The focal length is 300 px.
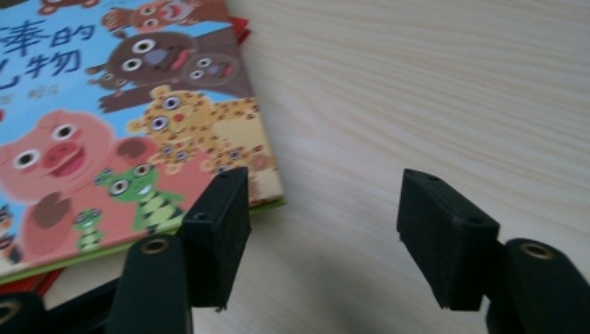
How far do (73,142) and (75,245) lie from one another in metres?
0.052

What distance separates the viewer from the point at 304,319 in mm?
123

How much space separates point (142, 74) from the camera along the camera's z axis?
0.528ft

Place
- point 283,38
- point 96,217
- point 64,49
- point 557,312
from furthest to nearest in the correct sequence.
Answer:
point 283,38, point 64,49, point 96,217, point 557,312

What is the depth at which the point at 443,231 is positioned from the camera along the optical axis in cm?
7.4

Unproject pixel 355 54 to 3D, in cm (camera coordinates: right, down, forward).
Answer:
(4.1, -7.6, 20.5)

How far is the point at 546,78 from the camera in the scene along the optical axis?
0.601 ft

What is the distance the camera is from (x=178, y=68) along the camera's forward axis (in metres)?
0.162

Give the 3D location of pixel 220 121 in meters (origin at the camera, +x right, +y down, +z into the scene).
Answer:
(-0.035, -0.021, 0.142)

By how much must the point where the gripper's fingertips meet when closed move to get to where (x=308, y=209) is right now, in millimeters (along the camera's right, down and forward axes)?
(-2, 14, 36)

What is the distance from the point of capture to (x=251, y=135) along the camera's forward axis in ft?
0.449

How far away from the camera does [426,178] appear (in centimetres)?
8.9

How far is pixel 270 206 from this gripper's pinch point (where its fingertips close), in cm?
2.5

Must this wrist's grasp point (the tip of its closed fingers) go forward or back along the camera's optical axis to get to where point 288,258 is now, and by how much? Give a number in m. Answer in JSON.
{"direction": "forward", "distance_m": 0.024}

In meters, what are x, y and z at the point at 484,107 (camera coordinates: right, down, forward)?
(0.111, -0.034, 0.175)

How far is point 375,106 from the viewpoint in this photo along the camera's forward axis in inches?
7.09

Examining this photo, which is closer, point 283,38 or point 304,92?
point 304,92

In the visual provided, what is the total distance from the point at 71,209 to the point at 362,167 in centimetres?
13.2

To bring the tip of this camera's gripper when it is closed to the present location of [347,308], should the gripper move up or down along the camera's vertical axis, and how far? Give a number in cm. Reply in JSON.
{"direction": "down", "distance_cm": 5.2}

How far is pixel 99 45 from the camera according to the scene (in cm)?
17.6

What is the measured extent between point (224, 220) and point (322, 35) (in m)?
0.186

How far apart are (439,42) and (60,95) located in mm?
231

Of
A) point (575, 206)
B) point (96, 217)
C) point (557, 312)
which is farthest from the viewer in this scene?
point (575, 206)

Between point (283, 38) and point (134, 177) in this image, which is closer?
point (134, 177)

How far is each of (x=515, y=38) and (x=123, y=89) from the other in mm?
248

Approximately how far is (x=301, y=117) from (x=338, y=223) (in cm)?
6.9
